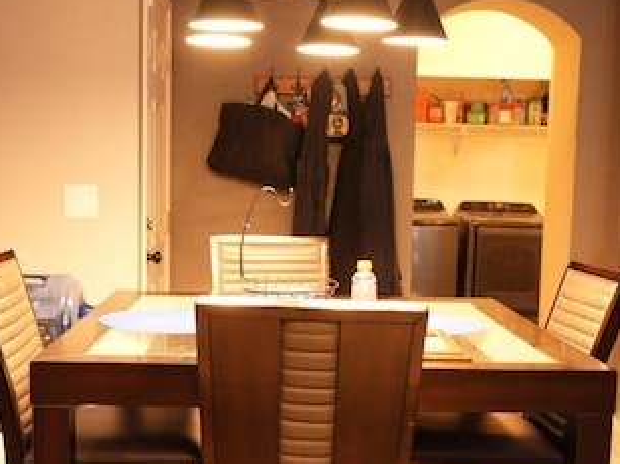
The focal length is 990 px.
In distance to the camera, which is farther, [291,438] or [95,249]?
[95,249]

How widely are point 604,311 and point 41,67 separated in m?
2.12

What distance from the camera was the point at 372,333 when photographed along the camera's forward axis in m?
1.79

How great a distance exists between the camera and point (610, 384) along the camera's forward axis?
2.02 meters

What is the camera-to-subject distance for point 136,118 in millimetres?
3575

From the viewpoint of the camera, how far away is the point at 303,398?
183 centimetres

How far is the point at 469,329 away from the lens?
2.50 metres

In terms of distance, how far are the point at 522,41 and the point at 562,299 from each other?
4.98 meters

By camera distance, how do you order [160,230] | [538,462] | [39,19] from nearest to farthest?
[538,462], [39,19], [160,230]

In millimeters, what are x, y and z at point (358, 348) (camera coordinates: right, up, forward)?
(89, -212, 1797)

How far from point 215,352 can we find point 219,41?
4.34ft

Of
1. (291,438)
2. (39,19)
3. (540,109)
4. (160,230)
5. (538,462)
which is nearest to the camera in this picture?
(291,438)

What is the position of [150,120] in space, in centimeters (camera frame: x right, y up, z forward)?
(-62, 43, 389)

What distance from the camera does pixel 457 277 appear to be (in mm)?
7099

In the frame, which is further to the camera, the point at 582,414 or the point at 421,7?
the point at 421,7

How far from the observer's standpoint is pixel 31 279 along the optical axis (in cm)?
342

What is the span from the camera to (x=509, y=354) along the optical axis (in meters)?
2.21

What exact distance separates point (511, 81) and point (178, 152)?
351 centimetres

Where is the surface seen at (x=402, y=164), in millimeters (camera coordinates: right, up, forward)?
(465, 335, 4995)

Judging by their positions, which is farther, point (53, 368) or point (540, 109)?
point (540, 109)

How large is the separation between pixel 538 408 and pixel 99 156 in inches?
82.0

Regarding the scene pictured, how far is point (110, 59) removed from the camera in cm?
354

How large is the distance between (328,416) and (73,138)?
6.72 ft
